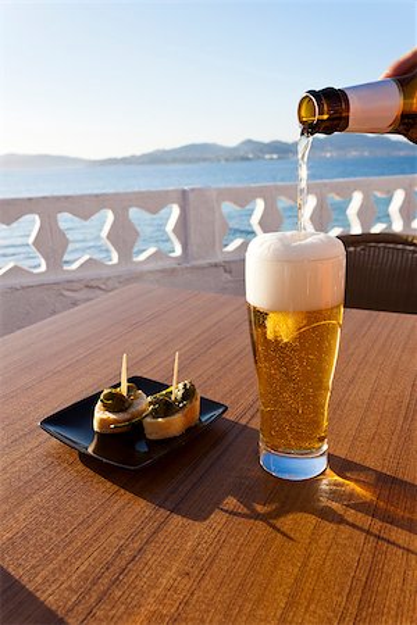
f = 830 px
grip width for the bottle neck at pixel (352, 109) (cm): 3
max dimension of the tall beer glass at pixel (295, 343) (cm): 15
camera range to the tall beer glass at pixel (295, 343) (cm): 50
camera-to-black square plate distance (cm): 54
